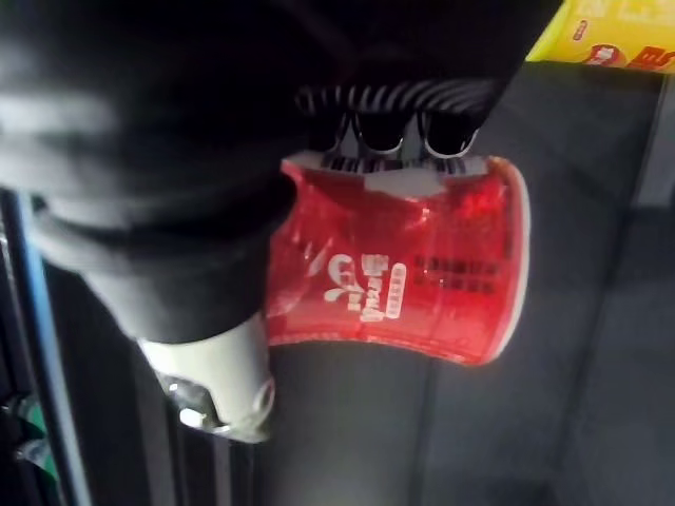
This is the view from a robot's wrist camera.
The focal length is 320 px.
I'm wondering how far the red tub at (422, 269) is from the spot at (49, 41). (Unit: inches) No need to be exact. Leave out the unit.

3

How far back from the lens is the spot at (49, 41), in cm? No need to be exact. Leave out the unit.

3

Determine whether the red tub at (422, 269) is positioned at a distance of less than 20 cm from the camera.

Yes.

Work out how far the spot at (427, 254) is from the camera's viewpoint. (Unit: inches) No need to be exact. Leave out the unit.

3

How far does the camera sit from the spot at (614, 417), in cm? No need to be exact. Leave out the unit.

36

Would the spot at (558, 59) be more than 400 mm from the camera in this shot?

No.

